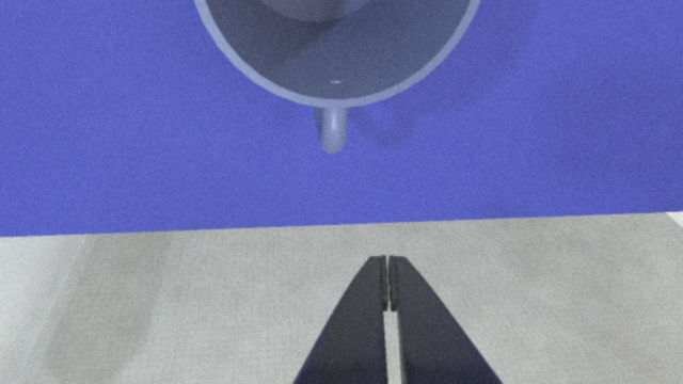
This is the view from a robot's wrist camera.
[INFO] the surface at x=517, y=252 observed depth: 836 mm
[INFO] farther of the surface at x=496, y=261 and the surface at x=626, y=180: the surface at x=496, y=261
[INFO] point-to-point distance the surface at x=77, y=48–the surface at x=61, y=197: 93 mm
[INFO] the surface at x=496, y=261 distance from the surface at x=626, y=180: 515 mm
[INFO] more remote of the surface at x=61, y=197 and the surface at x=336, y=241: the surface at x=336, y=241
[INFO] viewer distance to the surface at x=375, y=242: 835 mm
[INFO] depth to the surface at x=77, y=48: 223 mm
